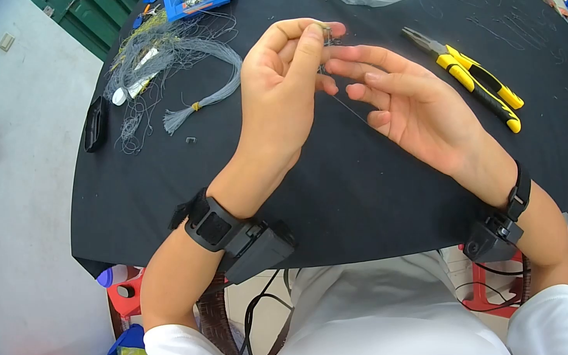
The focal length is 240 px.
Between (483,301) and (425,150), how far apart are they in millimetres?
915

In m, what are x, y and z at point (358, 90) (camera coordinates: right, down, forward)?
(0.051, -0.062, 0.153)

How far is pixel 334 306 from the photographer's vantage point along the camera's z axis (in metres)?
0.254

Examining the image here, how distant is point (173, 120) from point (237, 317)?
947mm

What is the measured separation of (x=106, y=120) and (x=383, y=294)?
0.529 metres

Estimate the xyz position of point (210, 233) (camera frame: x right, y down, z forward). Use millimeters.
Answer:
(-55, 41, 168)

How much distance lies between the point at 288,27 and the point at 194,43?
253 mm

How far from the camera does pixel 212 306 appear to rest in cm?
28.4

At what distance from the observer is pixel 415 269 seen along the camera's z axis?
1.042 feet

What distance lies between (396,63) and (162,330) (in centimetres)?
32.7

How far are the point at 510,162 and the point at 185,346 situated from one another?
13.27 inches

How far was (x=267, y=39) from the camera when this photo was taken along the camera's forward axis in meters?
0.150

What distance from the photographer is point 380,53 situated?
0.550 feet

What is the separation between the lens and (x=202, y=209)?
0.545ft

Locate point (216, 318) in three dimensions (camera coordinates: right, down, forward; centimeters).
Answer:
(-9.7, 19.4, 27.8)

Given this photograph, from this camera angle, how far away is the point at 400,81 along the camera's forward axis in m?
0.147

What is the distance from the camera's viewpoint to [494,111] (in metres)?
0.199

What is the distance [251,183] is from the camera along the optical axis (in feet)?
0.524
